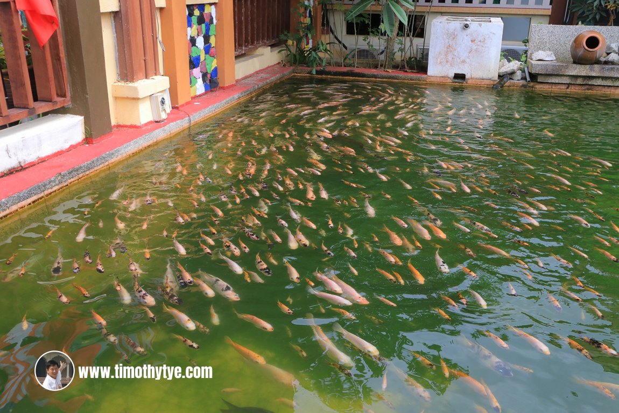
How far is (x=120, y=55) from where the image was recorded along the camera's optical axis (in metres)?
8.23

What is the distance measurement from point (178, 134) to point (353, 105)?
402 cm

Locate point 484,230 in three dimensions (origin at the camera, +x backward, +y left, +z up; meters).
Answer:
(-5.80, -1.89, -0.26)

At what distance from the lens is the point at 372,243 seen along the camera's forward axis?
5.51 meters

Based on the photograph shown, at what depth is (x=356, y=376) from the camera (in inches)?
147

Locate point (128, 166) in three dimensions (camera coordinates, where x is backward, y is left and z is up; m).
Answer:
(-7.40, 2.51, 0.55)

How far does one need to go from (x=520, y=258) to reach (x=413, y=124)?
5.05 m

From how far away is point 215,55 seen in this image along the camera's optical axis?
11484 millimetres

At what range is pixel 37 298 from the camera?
445 centimetres

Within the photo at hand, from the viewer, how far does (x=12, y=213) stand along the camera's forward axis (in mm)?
5781

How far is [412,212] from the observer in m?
6.22

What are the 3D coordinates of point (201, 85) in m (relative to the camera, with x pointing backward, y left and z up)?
(-10.98, 2.23, 2.48)

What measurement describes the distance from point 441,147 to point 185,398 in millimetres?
6241

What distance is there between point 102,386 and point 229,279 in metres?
1.49

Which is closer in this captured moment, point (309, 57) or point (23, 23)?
point (23, 23)

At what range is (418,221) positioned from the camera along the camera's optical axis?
602cm

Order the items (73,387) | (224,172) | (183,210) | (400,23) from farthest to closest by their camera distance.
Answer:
(400,23), (224,172), (183,210), (73,387)

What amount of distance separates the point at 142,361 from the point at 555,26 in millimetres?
13867

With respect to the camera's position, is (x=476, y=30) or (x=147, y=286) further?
(x=476, y=30)

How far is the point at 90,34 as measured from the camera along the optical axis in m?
7.32

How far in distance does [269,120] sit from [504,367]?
7065mm

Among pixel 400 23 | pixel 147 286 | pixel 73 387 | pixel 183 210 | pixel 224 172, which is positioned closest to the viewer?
pixel 73 387

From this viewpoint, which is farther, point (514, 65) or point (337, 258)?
point (514, 65)
